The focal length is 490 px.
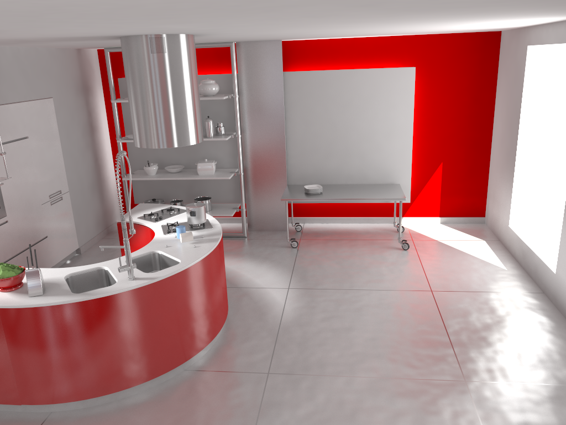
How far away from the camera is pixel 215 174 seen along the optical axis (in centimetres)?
658

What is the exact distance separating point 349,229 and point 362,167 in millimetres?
918

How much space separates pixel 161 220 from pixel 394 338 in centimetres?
248

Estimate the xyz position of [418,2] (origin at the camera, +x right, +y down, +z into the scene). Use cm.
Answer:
(66, -102, 239)

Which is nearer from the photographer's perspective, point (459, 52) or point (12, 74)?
point (12, 74)

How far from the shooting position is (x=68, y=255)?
20.7 feet

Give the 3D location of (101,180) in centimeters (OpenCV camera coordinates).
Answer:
(-262, -47, 710)

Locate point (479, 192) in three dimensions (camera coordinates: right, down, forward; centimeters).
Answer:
(278, -29, 694)

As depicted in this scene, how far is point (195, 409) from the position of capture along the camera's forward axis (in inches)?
138

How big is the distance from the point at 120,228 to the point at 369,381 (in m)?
2.84

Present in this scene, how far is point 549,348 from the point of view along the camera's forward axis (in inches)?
160

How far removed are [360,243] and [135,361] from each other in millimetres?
3656

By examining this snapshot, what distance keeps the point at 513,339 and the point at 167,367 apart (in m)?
2.89

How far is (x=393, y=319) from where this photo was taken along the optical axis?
4.60 meters

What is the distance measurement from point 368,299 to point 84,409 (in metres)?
2.78

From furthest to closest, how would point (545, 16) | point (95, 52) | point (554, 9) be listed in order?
1. point (95, 52)
2. point (545, 16)
3. point (554, 9)

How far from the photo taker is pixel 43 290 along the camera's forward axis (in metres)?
3.40

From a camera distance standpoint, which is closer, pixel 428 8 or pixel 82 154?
pixel 428 8

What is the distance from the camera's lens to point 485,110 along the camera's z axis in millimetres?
6599

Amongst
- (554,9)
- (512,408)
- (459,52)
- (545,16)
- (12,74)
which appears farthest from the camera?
(459,52)

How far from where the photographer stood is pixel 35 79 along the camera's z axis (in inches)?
219

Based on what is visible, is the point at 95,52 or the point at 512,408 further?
the point at 95,52

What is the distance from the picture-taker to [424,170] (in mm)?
6936
